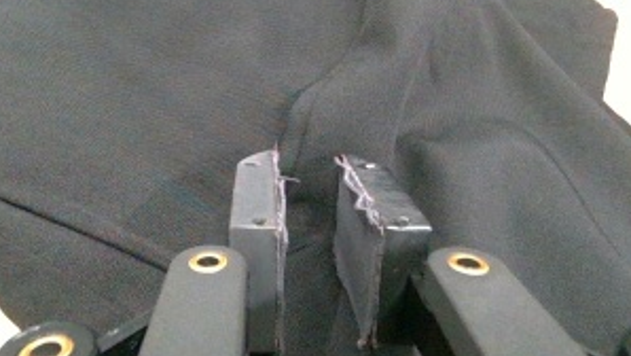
- The point at x=549, y=130 — depth? (in cm) Roughly is fine.
= 19
- Depth comparison between the point at x=538, y=236 and the black cloth at pixel x=77, y=92: which is farther?
= point at x=538, y=236
- Depth to the point at x=350, y=20, please. (in cm) Roughly is fine.
= 18
- Identify the one closer to the camera: the point at x=183, y=126 or the point at x=466, y=28.
= point at x=183, y=126
- Estimate how far from the lens the point at x=257, y=274 is. (in cm) Roughly is fine.
= 8
